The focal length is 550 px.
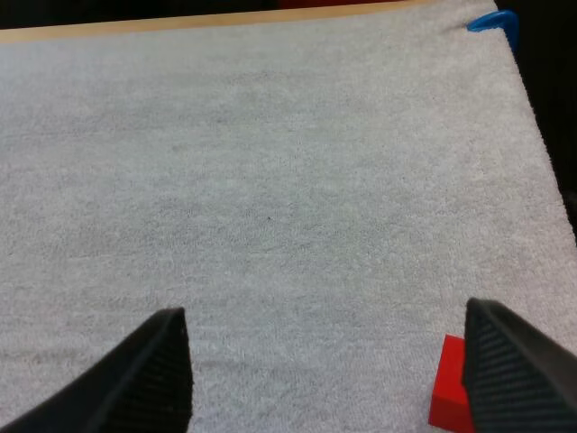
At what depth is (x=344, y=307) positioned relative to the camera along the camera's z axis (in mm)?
385

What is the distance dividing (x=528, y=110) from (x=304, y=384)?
1.101ft

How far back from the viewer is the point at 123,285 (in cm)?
42.3

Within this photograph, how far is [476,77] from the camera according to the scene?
0.555 meters

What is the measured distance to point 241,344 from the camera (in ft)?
1.231

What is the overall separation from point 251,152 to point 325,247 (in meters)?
0.139

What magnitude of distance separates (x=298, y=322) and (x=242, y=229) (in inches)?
4.06

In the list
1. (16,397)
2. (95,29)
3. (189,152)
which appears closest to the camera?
(16,397)

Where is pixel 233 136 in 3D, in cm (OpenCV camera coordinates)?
(-5.9, -8.6, 53.3)

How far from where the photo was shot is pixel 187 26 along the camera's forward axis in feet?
2.295

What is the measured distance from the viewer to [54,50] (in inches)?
27.22

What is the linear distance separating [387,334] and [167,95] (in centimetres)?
37.0

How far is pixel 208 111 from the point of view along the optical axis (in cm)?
56.7

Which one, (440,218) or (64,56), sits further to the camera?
(64,56)

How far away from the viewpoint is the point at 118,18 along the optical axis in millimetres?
747

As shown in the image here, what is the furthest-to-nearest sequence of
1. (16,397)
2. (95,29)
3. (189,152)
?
(95,29) > (189,152) > (16,397)

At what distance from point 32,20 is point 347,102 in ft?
1.595

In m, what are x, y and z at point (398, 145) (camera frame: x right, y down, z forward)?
(0.094, -0.072, 0.496)

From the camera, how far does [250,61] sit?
62.3 centimetres

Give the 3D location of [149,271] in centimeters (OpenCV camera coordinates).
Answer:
(-11.4, 3.7, 42.9)

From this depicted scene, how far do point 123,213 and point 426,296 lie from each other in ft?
0.869

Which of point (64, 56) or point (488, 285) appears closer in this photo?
point (488, 285)

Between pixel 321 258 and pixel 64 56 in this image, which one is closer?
pixel 321 258
